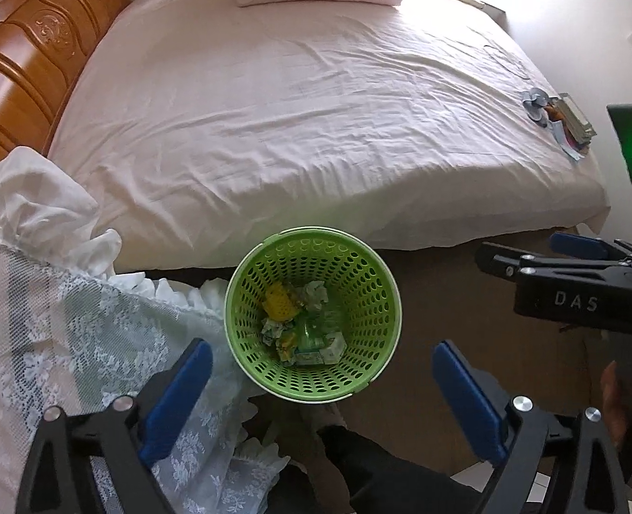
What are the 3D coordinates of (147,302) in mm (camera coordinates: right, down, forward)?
(-206, 53, 304)

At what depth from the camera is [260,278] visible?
0.512 metres

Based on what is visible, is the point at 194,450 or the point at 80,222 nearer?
the point at 80,222

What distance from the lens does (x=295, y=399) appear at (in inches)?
14.51

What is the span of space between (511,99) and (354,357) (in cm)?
92.1

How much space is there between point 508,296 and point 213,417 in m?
1.183

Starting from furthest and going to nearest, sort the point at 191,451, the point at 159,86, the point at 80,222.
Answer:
the point at 159,86, the point at 191,451, the point at 80,222

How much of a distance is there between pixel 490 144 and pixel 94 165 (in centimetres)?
92.7

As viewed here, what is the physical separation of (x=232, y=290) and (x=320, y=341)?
246 mm

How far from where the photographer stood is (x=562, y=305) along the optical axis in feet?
0.311

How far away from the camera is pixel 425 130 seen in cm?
55.8

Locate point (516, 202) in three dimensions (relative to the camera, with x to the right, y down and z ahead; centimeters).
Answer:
(52.5, -14.9, 61.4)

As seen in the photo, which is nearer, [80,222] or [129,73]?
[80,222]

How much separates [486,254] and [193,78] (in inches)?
28.93

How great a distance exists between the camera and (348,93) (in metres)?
0.582

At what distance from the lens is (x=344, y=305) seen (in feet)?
2.040

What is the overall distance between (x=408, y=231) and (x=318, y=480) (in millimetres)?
864

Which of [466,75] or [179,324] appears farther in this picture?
[466,75]

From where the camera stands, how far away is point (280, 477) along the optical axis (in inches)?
22.75

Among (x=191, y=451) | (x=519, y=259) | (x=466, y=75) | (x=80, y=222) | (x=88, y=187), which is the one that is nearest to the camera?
(x=519, y=259)

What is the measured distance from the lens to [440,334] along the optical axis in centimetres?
95.8

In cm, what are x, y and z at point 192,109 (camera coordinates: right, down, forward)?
(-27.5, -33.1, 53.6)

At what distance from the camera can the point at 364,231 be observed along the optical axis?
56.6 cm
